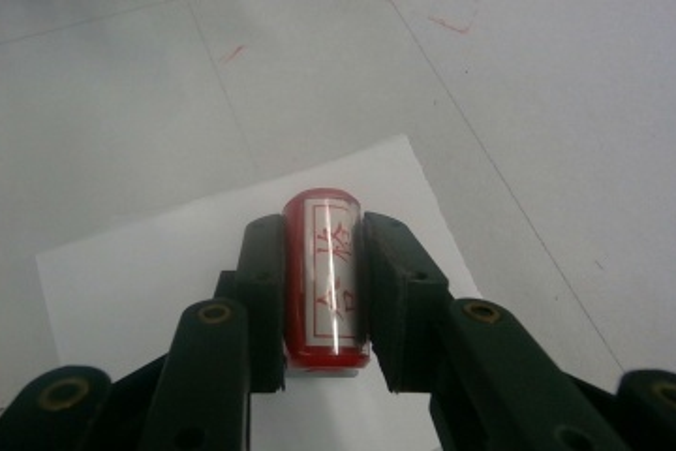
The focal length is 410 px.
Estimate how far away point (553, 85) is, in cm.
18.1
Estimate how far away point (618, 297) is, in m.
0.148
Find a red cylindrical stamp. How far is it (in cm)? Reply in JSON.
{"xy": [327, 346], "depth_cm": 8.4}
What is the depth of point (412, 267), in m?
0.076
